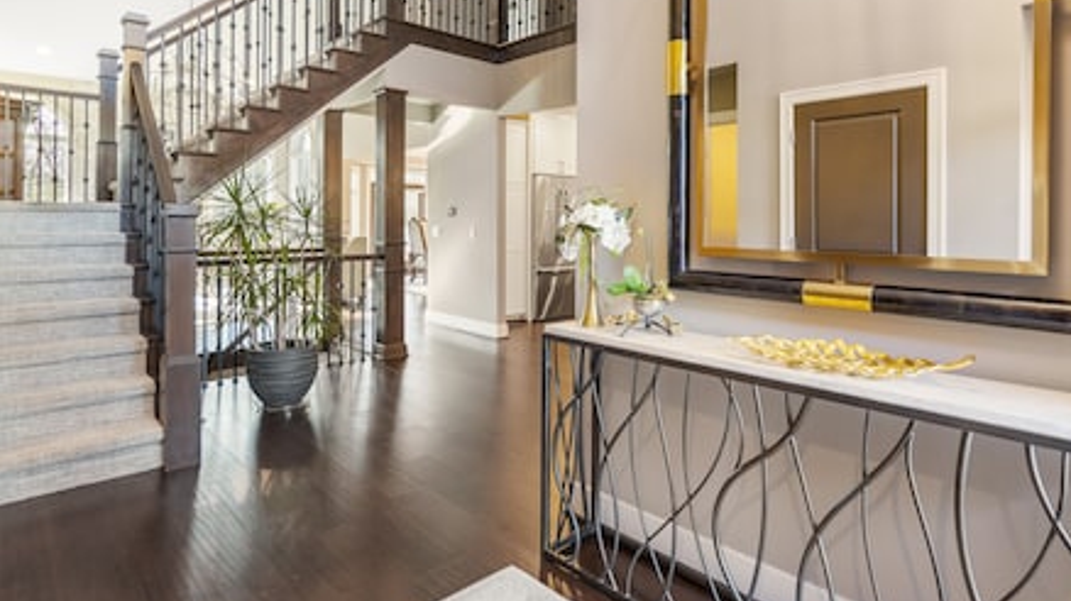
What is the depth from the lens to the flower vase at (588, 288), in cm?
222.5
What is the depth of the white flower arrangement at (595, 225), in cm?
212.9
